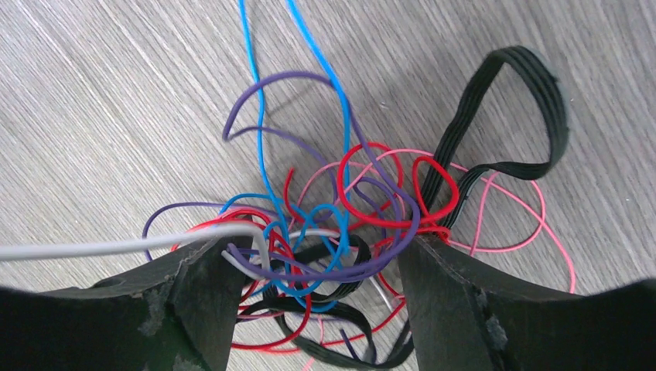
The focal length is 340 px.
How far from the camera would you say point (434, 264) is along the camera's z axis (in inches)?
3.81

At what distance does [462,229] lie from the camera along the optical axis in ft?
0.50

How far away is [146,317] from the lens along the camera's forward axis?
0.212ft

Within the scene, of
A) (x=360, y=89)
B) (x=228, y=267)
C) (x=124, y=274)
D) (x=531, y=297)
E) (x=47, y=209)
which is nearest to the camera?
(x=531, y=297)

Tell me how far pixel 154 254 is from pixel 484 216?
0.18m

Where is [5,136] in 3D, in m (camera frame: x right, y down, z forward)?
(-0.184, -0.029, 0.188)

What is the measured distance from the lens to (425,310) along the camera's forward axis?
10.6 cm

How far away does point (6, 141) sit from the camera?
18.9 centimetres

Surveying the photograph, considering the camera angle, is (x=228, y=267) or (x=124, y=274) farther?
(x=228, y=267)

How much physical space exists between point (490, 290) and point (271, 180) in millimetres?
115

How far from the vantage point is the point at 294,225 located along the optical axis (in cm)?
16.6

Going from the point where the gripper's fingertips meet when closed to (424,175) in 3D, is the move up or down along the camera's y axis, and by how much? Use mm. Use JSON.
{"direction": "up", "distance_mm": 22}

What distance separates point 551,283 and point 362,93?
0.401 ft

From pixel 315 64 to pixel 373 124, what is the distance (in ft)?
0.12

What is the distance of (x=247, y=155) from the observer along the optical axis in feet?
0.53

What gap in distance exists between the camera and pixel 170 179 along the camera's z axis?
17.5 cm

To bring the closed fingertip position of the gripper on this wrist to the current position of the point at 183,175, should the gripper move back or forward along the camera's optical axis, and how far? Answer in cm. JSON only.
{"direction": "forward", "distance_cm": 2.3}

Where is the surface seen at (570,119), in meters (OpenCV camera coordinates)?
(0.093, -0.026, 0.128)

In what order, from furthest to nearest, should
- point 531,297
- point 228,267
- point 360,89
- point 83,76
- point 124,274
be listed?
point 83,76, point 360,89, point 228,267, point 124,274, point 531,297

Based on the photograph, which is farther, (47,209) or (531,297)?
(47,209)

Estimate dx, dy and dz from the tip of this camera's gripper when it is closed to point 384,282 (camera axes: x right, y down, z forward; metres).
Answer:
(0.030, 0.032, 0.020)

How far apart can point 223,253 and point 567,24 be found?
0.14 meters

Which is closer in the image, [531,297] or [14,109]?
[531,297]

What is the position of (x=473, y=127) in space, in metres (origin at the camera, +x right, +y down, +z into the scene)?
(0.059, -0.024, 0.136)

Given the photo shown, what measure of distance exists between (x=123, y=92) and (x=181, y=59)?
0.04m

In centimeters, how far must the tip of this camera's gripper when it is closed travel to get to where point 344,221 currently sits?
1.0

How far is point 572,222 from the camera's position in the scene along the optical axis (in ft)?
0.46
